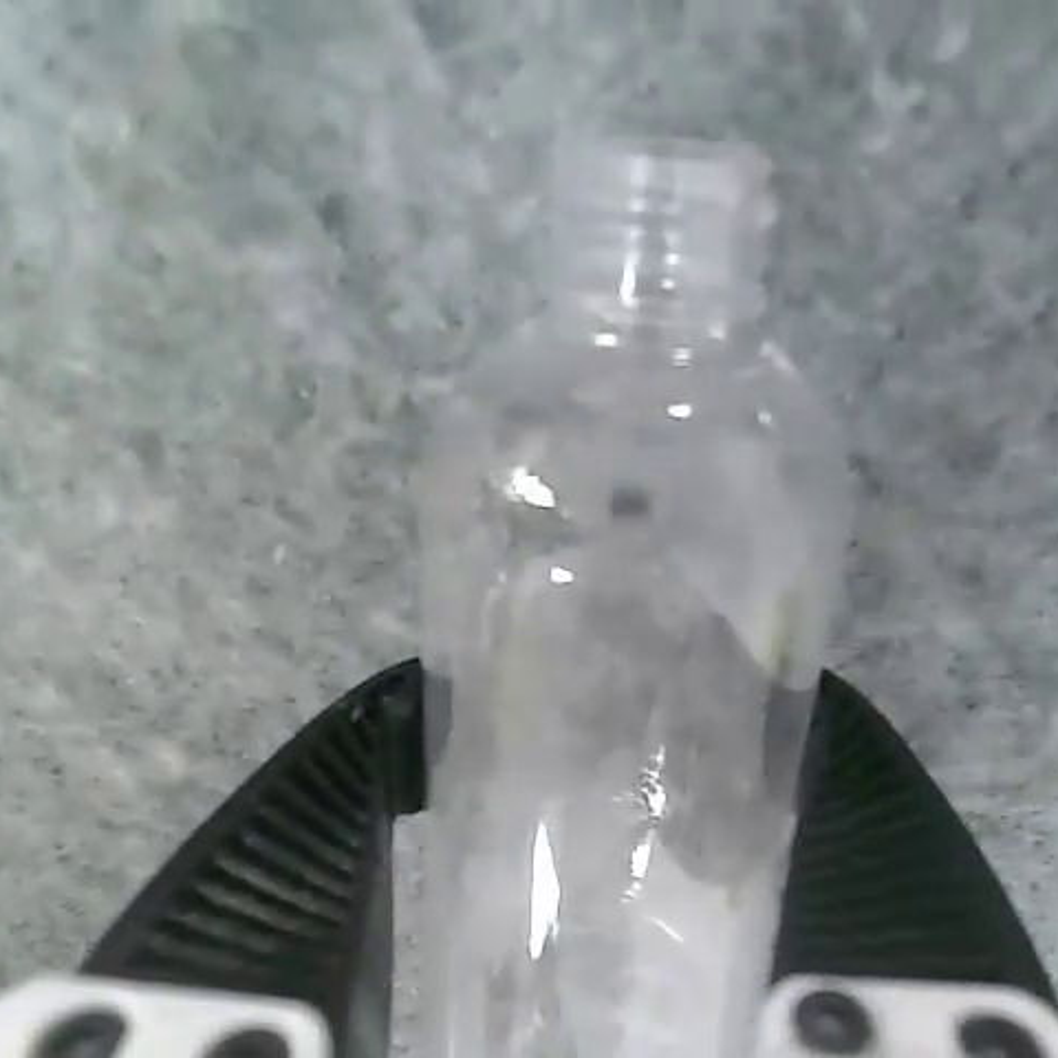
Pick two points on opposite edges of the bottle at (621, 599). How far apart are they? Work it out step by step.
True size ≈ 5.1 cm
Opposite edges: (424, 599), (836, 599)
Apparent size = 836 - 424 = 412 px
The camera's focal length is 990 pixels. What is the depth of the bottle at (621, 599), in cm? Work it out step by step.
Depth = focal length * true size / apparent size = 990 * 5.1 / 412 = 12.3 cm
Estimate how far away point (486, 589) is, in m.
0.12
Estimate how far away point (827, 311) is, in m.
0.11
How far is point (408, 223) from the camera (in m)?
0.11
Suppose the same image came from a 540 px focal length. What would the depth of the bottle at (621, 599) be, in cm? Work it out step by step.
Depth = focal length * true size / apparent size = 540 * 5.1 / 412 = 6.7 cm
